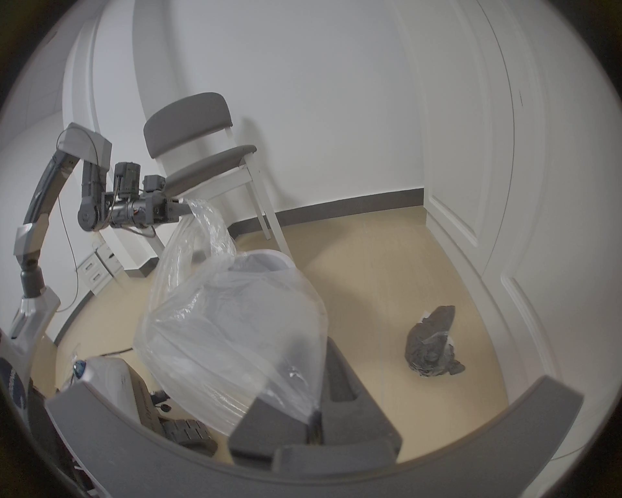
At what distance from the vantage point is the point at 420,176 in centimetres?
68.8

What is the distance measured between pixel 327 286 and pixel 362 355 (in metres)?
0.238

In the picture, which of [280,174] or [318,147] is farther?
[280,174]

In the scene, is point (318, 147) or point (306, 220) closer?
point (318, 147)

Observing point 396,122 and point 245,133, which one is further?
point 245,133

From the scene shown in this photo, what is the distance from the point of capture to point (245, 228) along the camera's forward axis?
3.413 ft

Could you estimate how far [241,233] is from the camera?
1073 mm

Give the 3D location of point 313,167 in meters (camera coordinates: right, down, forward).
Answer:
(0.015, -0.399, 0.771)

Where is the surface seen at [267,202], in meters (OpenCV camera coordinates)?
(-0.125, -0.135, 0.468)

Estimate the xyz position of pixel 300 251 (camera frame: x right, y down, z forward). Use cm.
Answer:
(-4.3, 0.7, 72.4)

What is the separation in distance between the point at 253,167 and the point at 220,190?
0.346 feet

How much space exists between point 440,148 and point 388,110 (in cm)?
37.1

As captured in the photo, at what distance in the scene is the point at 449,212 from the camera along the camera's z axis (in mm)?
396

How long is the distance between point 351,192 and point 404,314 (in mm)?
629

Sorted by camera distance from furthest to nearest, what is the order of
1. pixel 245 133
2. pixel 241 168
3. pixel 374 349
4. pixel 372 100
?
pixel 245 133
pixel 372 100
pixel 241 168
pixel 374 349

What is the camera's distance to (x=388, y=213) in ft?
2.613

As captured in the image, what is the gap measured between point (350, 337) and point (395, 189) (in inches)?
28.35

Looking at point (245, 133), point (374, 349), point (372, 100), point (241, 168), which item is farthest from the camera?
point (245, 133)

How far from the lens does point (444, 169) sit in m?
0.369

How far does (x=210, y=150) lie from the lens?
77.0cm

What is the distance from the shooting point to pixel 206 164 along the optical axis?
0.334m

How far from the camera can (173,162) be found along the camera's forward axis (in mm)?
585

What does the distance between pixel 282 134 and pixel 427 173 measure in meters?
0.650
